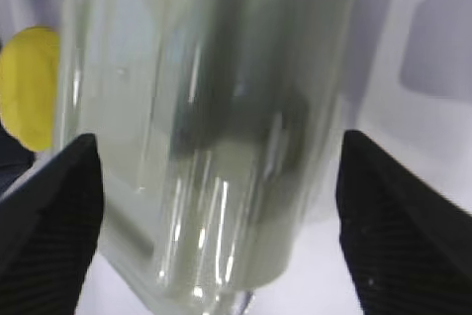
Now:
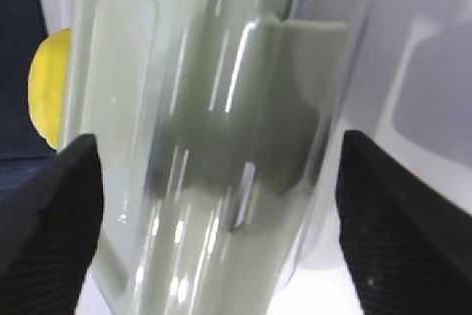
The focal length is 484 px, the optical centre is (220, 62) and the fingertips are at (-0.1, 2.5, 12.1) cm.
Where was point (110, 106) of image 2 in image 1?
[117, 82]
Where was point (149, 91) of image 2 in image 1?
[166, 58]
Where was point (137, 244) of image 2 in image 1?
[163, 209]
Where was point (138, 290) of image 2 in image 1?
[171, 248]
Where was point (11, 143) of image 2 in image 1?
out of view
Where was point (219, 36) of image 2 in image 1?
out of view
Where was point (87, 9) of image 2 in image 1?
out of view
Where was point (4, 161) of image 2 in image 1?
out of view
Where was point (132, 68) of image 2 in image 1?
[142, 40]
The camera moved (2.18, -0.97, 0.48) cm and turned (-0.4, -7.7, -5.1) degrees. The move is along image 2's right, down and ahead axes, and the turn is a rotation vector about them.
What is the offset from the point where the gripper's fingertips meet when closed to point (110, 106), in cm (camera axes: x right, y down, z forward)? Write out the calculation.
Match in image 1: (117, 82)
Lens distortion: small
With the camera's turn undone = (117, 82) rotated by (0.4, 7.7, 5.1) degrees = (182, 72)
Disparity in x = 182 − 110 = 72 px
Pixels from centre = 182 − 220 = -38 px
Depth = (focal length × move right − pixels from centre × move ahead) ÷ disparity = (484 × 2.18 − (-38) × 0.48) ÷ 72 = (1055.12 − (-18.24)) ÷ 72 = 1073.36 ÷ 72 = 14.9 cm
Right of the camera = (x − centre x) × depth ÷ focal length = (110 − 220) × 14.9 ÷ 484 = -3.4 cm
Down from the camera = (y − centre y) × depth ÷ focal length = (106 − 62) × 14.9 ÷ 484 = 1.4 cm
From the fingertips = (right, down, depth) − fingertips = (-3.4, 1.4, 14.9) − (-0.1, 2.5, 12.1) = (-3.3, -1.1, 2.8) cm
Between the fingers? no
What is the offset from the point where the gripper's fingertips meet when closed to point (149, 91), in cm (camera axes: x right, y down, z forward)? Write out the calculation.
Match in image 1: (166, 58)
Lens distortion: small
With the camera's turn undone = (166, 58) rotated by (0.4, 7.7, 5.1) degrees = (232, 53)
Disparity in x = 232 − 149 = 83 px
Pixels from centre = 232 − 220 = 12 px
Depth = (focal length × move right − pixels from centre × move ahead) ÷ disparity = (484 × 2.18 − 12 × 0.48) ÷ 83 = (1055.12 − 5.76) ÷ 83 = 1049.36 ÷ 83 = 12.6 cm
Right of the camera = (x − centre x) × depth ÷ focal length = (149 − 220) × 12.6 ÷ 484 = -1.8 cm
Down from the camera = (y − centre y) × depth ÷ focal length = (91 − 62) × 12.6 ÷ 484 = 0.8 cm
From the fingertips = (right, down, depth) − fingertips = (-1.8, 0.8, 12.6) − (-0.1, 2.5, 12.1) = (-1.7, -1.7, 0.5) cm
Between the fingers? maybe
